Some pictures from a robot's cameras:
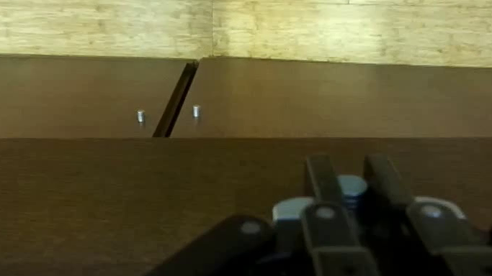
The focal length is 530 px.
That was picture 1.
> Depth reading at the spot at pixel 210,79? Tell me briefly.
Depth: 1.08m.
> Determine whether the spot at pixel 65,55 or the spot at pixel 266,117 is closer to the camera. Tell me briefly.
the spot at pixel 266,117
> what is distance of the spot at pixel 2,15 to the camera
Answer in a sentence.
I'd say 1.22m.
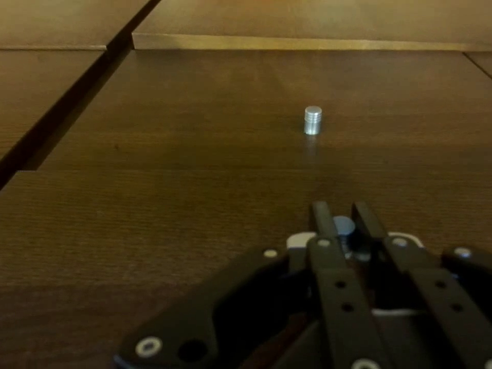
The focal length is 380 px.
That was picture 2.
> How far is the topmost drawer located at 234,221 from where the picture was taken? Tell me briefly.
Close to 0.20m.
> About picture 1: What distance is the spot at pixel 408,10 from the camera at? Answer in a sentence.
It's about 1.19m away.
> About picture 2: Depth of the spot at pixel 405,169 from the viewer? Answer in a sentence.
I'd say 0.23m.
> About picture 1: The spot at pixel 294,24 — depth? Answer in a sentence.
It's 1.21m away.
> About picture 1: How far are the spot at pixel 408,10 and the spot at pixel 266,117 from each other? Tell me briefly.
Best guess: 0.52m.
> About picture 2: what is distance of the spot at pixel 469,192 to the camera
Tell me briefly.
About 0.21m from the camera.
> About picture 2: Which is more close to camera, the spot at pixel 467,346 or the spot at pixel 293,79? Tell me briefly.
Going with the spot at pixel 467,346.
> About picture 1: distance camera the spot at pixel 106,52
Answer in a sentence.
Its depth is about 1.25m.
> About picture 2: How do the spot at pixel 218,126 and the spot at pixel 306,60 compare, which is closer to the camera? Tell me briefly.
The spot at pixel 218,126, it seems.
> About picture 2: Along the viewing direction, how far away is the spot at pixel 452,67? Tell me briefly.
0.36m or so.
